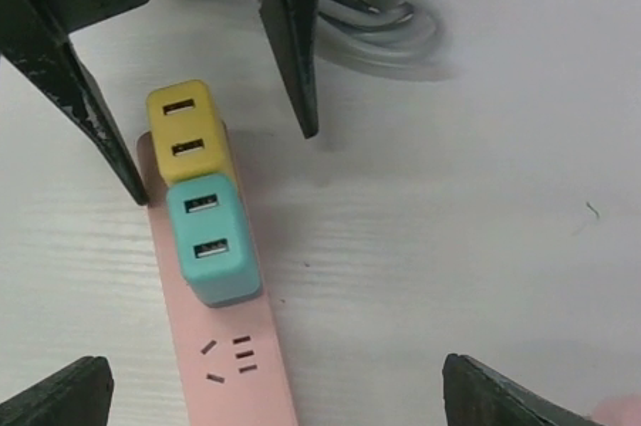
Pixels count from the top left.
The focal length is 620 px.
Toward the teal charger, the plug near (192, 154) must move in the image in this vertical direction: down.
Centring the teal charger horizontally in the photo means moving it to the right.
